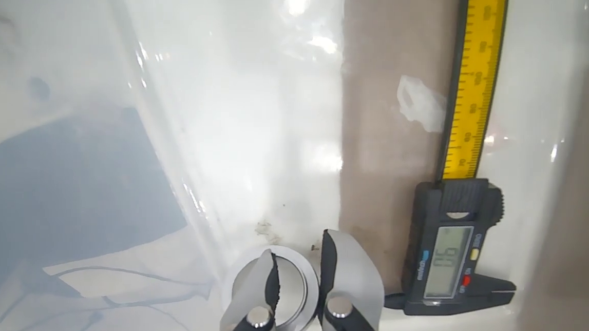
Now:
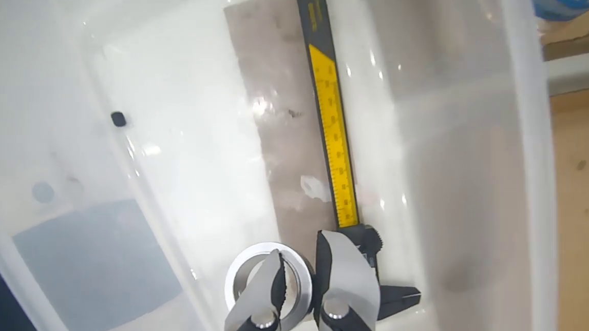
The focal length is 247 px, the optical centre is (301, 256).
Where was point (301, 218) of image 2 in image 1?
[383, 154]
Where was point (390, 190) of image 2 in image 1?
[536, 130]
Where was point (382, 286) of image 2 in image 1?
[475, 274]
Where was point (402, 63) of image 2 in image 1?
out of view
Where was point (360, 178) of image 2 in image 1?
[497, 101]
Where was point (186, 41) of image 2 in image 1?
out of view
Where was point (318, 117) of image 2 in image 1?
out of view
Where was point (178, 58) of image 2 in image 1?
out of view
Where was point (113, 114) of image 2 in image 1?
out of view
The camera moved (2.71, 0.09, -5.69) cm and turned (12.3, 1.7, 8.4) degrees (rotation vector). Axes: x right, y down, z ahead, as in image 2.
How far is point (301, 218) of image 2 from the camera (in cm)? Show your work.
In image 1: (383, 154)
Lens distortion: small
Corrected for the turn = (383, 154) rotated by (-12.3, -1.7, -8.4) degrees = (359, 203)
Disparity in x = 359 − 301 = 58 px
Pixels from centre = 359 − 301 = 58 px
Depth = (focal length × move right − pixels from centre × move ahead) / disparity = (247 × 2.71 − 58 × (-5.69)) / 58 = (669.37 − (-330.02)) / 58 = 999.39 / 58 = 17.2 cm
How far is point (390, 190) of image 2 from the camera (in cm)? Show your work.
In image 1: (536, 130)
Lens distortion: too large to triangulate
Estimated depth ≈ 16.4 cm
